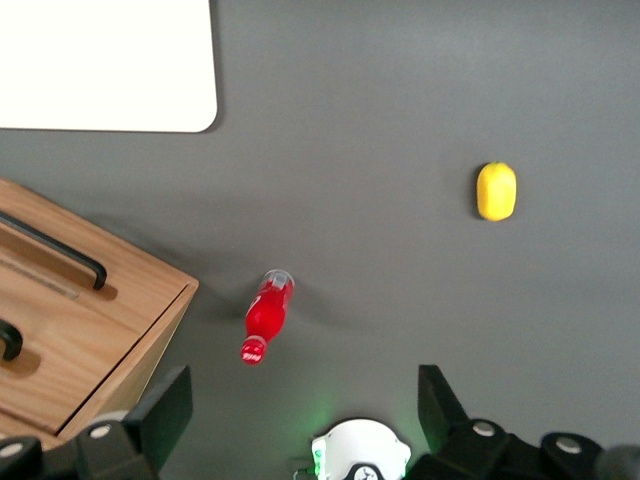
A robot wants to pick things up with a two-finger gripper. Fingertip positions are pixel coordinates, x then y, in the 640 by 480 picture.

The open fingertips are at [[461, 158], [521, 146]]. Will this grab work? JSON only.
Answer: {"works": false, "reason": "misses"}

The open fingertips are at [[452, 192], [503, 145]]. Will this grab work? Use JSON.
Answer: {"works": false, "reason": "slips"}

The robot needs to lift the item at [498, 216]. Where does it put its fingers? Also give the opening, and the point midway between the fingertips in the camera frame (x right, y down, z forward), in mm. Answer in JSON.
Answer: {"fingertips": [[463, 194], [520, 187]], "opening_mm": 78, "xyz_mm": [235, -70, 541]}

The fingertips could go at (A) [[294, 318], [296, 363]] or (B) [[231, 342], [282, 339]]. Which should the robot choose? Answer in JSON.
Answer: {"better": "B", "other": "misses"}

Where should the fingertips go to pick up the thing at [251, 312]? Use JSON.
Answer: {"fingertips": [[238, 332], [277, 346]]}

